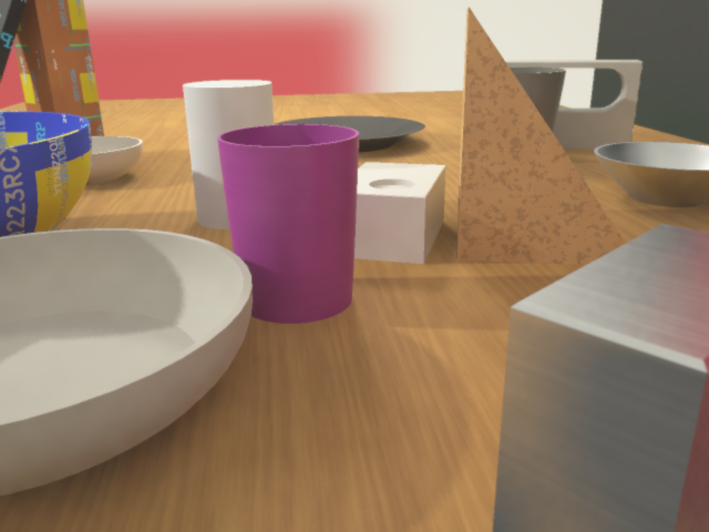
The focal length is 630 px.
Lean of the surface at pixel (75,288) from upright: 44 deg
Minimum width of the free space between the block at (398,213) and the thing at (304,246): 3 centimetres
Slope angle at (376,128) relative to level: 24 deg
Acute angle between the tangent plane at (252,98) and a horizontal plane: 90 deg
